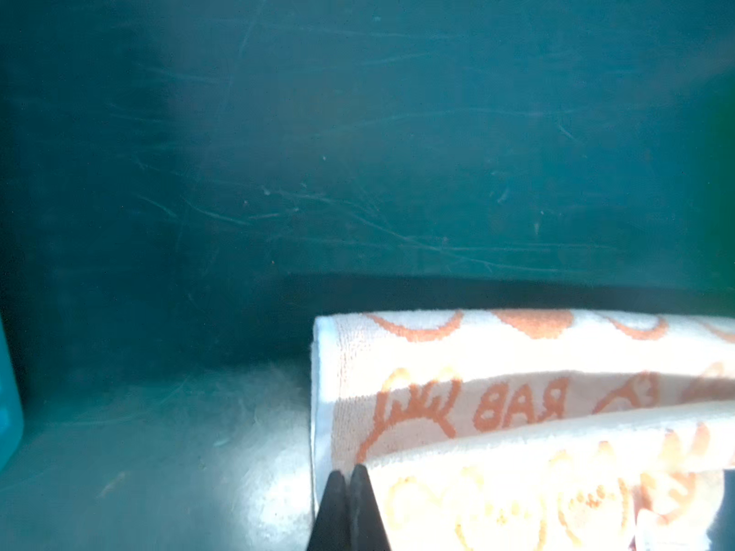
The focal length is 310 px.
depth of the spot at [422, 514]
Answer: 4.8 in
How far do you reckon the spot at [186, 78] is from the spot at [422, 514]?
Answer: 7.2 in
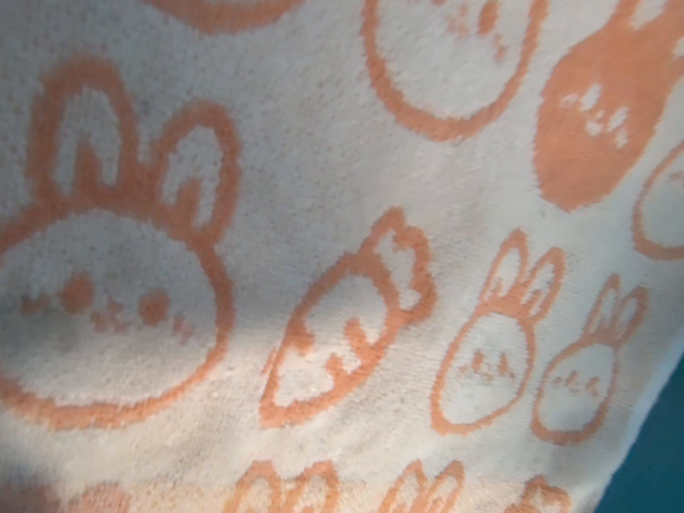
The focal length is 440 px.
depth of the spot at [87, 120]
Answer: 2.8 in
How far do you reckon the spot at [202, 291] is from the spot at [285, 391]?
Answer: 1.4 in
